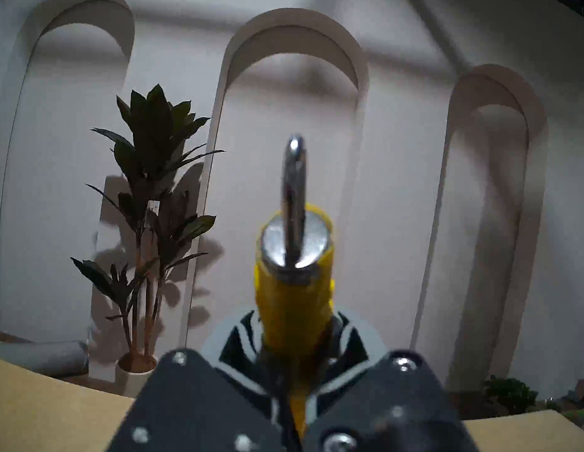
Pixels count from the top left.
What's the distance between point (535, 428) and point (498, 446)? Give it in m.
0.13
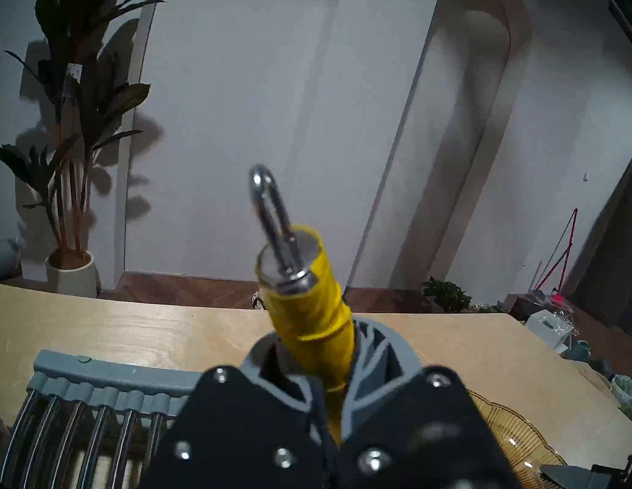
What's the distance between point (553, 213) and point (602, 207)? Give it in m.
1.07
